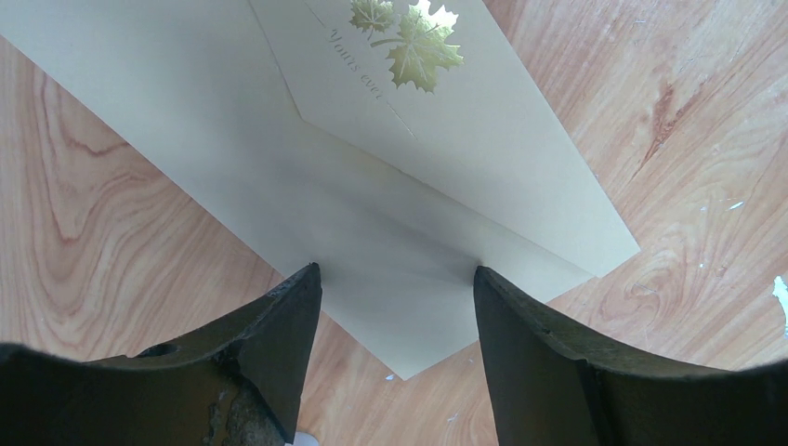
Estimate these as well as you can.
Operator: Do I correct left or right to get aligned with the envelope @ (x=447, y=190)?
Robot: That's right.
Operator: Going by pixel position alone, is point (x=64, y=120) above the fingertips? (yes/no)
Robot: Yes.
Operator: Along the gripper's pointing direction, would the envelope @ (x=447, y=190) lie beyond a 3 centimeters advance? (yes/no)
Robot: No.
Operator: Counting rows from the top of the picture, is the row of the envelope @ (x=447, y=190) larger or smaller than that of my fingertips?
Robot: The row number is smaller for the envelope @ (x=447, y=190).
